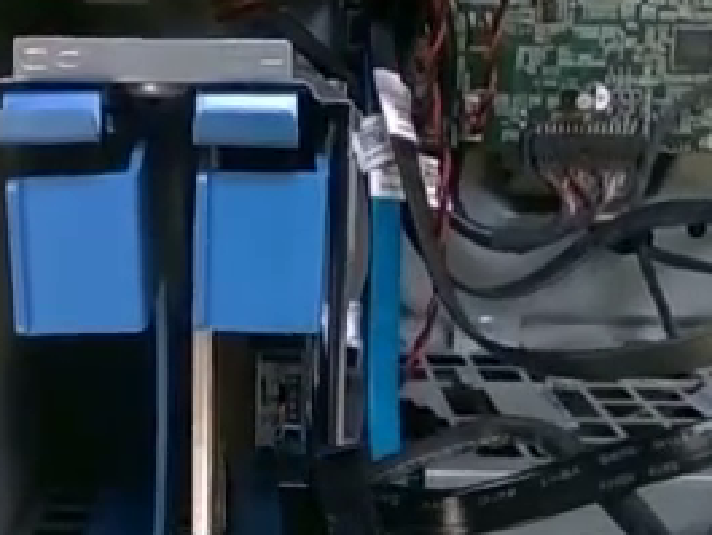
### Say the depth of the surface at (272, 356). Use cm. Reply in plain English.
The depth of the surface at (272, 356) is 18.1 centimetres.

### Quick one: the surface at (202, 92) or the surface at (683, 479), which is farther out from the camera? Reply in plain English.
In this photo, of the surface at (683, 479) and the surface at (202, 92), the more distant one is the surface at (683, 479).

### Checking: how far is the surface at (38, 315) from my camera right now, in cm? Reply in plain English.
The picture puts the surface at (38, 315) at a depth of 17.1 centimetres.

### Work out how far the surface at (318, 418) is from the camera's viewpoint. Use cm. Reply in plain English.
The depth at the surface at (318, 418) is 18.6 centimetres.

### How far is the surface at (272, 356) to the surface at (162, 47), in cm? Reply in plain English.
Between the surface at (272, 356) and the surface at (162, 47), the distance is 5.5 centimetres.

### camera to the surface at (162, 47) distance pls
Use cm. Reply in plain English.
The surface at (162, 47) appears at a camera distance of 16.4 centimetres.

